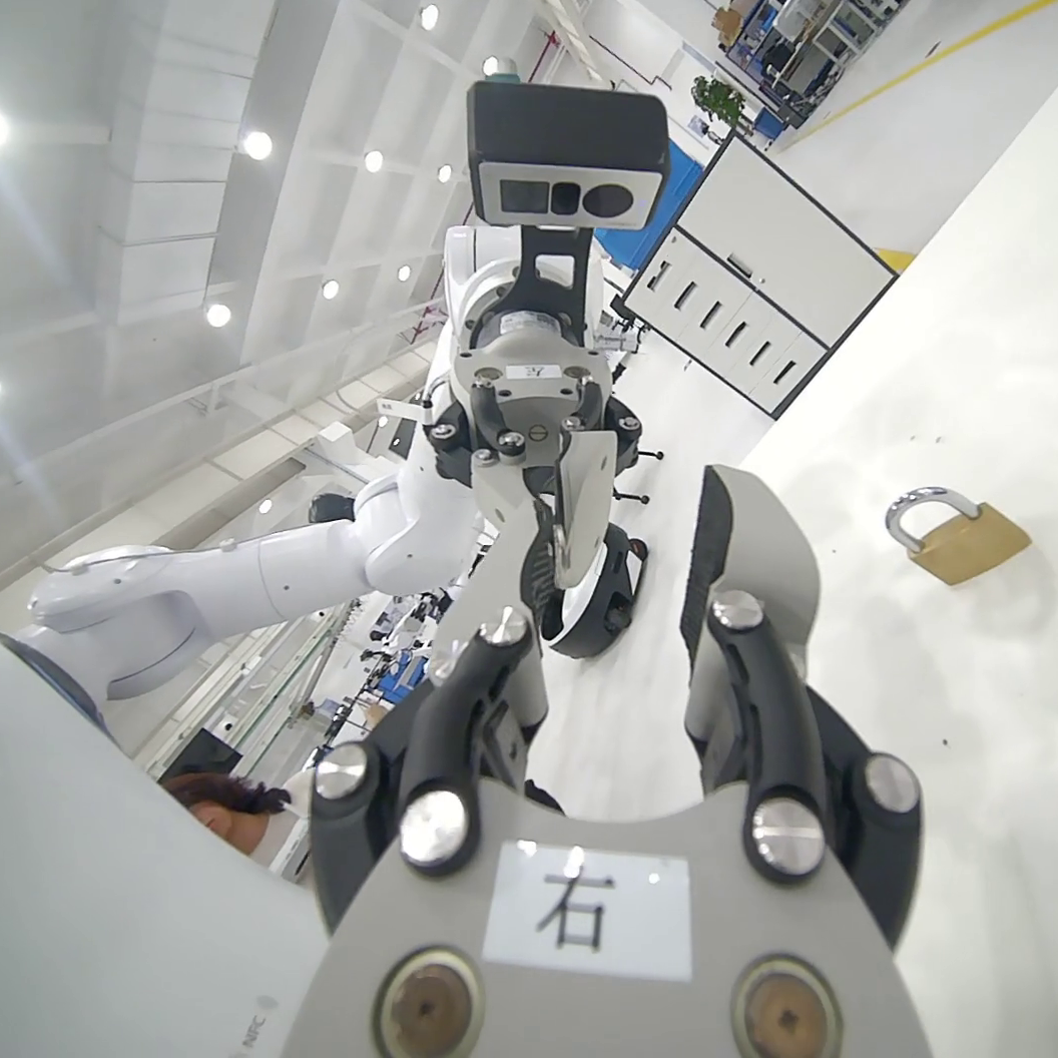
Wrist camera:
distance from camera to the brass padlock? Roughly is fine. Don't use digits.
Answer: Twenty-two centimetres
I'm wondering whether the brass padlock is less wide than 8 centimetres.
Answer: Yes
